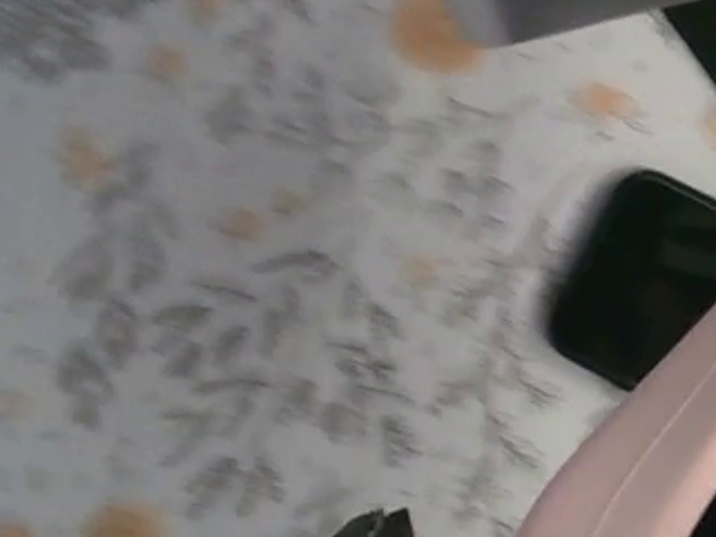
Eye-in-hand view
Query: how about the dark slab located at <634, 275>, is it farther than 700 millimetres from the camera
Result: No
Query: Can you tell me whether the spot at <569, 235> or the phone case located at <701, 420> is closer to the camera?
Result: The phone case located at <701, 420>
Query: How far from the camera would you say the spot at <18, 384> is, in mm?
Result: Roughly 377 millimetres
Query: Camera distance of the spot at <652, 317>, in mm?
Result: Roughly 334 millimetres
